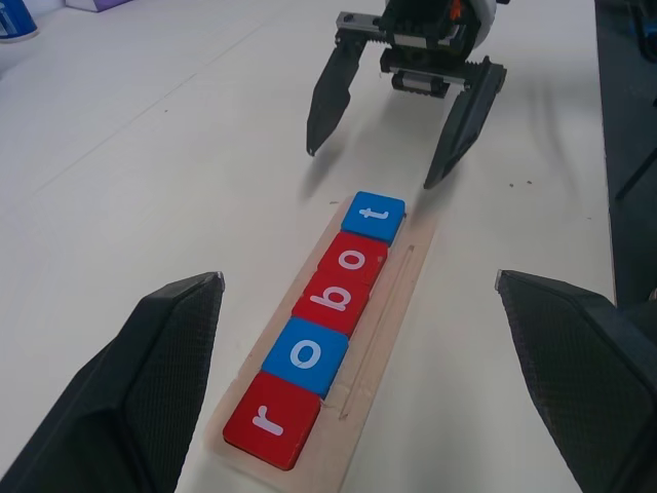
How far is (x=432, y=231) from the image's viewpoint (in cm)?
23.7

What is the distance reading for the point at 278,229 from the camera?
0.25m

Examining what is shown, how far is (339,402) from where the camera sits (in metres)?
0.17

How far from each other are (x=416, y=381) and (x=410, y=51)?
0.585 feet

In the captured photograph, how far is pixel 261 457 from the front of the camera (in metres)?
0.15

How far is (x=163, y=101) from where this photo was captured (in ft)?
1.29

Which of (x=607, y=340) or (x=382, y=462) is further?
(x=382, y=462)

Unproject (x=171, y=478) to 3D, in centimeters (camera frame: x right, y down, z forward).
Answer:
(-2.8, 4.1, 7.0)

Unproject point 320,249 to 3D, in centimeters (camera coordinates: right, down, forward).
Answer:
(-0.4, 0.0, 23.5)

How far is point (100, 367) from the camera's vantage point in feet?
0.20

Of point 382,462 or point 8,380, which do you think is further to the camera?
point 8,380

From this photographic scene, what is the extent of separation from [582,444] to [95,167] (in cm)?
35.6

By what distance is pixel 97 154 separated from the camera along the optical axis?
33.5 centimetres

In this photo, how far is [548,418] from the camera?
81mm

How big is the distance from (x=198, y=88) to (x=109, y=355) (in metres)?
0.40

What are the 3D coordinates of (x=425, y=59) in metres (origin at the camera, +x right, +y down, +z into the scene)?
(0.055, -0.108, 0.227)

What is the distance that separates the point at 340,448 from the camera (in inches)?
6.25

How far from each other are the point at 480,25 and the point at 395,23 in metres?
0.05

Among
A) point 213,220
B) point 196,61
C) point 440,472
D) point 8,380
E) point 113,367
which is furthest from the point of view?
point 196,61

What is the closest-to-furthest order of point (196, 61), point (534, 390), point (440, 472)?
1. point (534, 390)
2. point (440, 472)
3. point (196, 61)

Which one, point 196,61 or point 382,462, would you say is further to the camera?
point 196,61

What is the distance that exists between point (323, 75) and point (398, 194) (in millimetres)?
90

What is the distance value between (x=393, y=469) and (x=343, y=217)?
14.3 cm
